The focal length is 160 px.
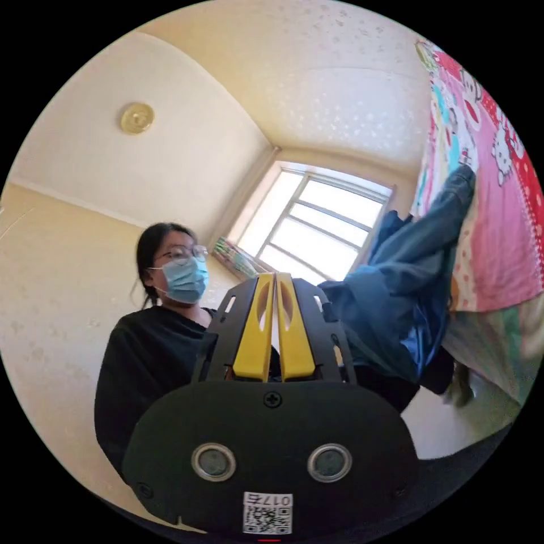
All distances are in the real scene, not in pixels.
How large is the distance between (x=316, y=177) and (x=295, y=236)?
34.61 inches

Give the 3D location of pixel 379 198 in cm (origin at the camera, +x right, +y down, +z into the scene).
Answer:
(124.0, -89.7, 139.6)

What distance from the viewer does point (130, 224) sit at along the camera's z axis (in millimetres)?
1322

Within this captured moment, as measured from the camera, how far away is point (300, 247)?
6.082 ft

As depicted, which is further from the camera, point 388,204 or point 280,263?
point 280,263

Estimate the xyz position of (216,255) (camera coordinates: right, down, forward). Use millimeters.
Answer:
(-730, -333, 2158)

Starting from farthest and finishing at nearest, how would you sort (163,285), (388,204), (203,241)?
(203,241) > (388,204) > (163,285)

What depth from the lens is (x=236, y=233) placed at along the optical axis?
7.392ft

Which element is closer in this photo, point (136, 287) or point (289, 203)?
point (136, 287)

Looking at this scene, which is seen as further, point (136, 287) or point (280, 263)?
point (280, 263)

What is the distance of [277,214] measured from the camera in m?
2.095

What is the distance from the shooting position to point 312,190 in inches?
73.73

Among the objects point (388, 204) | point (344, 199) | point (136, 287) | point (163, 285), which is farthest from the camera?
point (344, 199)

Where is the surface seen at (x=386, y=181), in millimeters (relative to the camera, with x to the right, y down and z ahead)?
(1228, -1009, 1198)

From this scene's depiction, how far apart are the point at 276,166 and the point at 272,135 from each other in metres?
0.484

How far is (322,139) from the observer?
136.2cm

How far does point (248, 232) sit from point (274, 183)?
2.836 feet

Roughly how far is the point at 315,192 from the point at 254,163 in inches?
41.90

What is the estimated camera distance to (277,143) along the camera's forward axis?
188.2 centimetres

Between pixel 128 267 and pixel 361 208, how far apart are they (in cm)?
222.2

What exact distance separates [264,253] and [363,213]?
1315 millimetres

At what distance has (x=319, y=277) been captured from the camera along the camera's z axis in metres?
1.684

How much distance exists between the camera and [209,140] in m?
1.432
